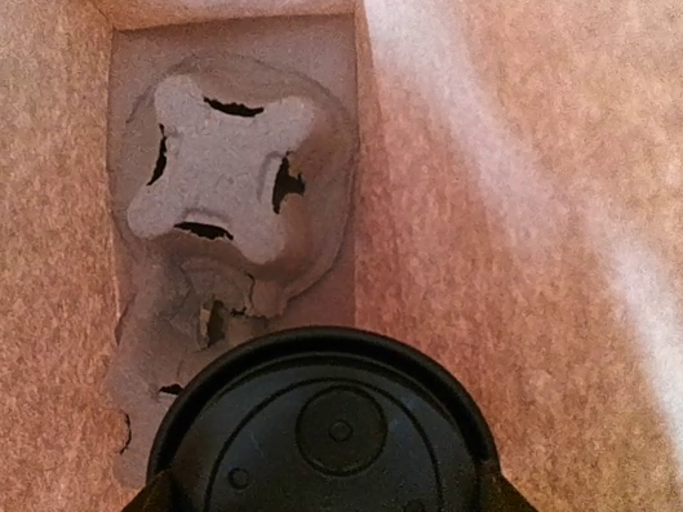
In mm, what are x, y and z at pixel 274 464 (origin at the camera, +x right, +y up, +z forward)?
(-12, -39, 76)

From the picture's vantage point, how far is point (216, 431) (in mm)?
78

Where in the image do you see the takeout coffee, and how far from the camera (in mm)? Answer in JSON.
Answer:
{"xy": [329, 444], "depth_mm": 78}

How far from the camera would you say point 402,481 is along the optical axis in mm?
75

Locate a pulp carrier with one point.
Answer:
(233, 186)

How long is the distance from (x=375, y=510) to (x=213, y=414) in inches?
1.40

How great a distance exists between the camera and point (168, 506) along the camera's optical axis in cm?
7.1

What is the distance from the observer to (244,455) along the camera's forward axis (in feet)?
0.250

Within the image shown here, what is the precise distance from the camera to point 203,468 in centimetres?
7.4

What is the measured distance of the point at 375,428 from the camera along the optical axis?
7.9cm

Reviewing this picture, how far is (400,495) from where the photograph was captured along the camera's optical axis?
7.4 centimetres

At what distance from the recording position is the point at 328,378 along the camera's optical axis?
82 mm

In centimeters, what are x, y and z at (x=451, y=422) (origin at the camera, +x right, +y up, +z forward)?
(2.2, -3.2, 8.1)

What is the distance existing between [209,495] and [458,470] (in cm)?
4.7
